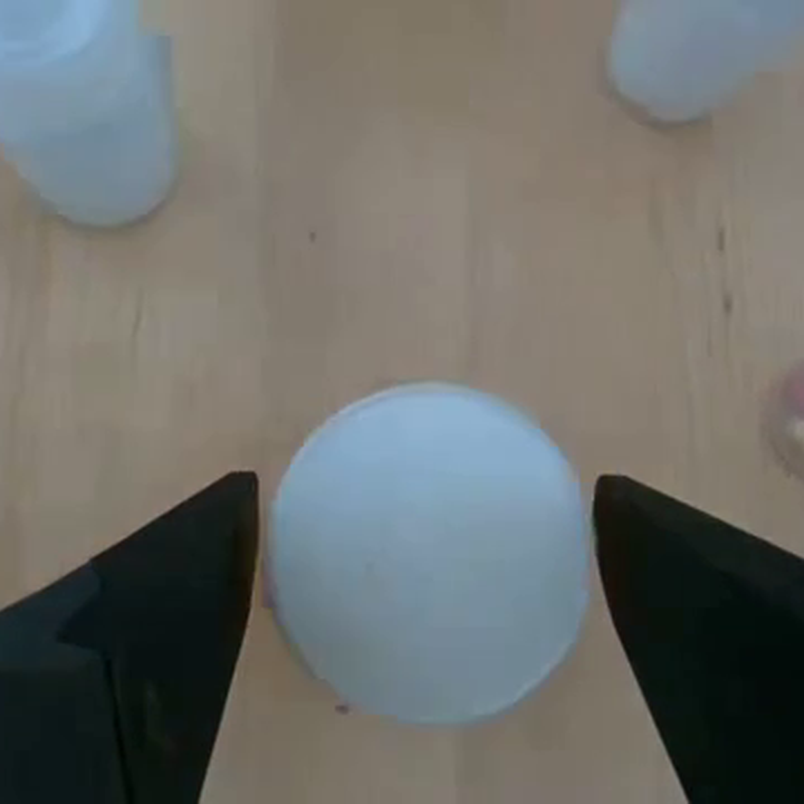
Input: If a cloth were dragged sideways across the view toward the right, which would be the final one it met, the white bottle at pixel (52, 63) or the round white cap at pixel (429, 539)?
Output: the round white cap
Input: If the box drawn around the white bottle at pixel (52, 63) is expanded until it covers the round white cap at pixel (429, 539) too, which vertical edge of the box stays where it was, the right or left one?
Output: left
